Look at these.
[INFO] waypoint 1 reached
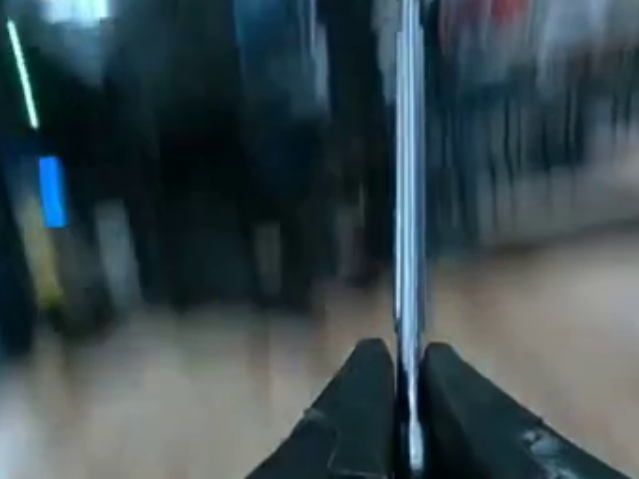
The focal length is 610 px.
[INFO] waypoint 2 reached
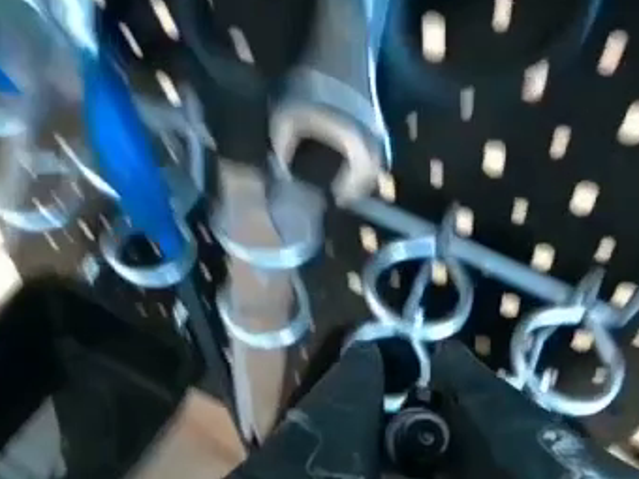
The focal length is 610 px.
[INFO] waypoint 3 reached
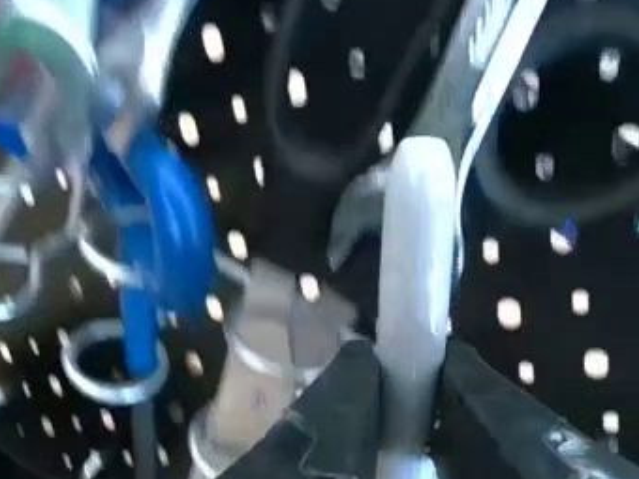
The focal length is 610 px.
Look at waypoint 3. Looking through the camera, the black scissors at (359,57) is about fourteen centimetres away.
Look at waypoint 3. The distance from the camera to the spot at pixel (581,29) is thirteen centimetres.
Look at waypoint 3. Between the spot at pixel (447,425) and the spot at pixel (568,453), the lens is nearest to the spot at pixel (568,453).
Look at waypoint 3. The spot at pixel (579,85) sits thirteen centimetres from the camera.
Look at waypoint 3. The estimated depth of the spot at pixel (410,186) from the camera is eight centimetres.
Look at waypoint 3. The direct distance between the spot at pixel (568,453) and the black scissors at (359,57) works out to ten centimetres.
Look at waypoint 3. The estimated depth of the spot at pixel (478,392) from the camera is eight centimetres.
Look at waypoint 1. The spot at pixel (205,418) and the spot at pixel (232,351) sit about eight centimetres from each other.
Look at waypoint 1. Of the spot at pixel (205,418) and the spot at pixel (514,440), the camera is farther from the spot at pixel (205,418).
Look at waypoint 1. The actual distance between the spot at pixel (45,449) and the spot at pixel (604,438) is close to thirty-one centimetres.
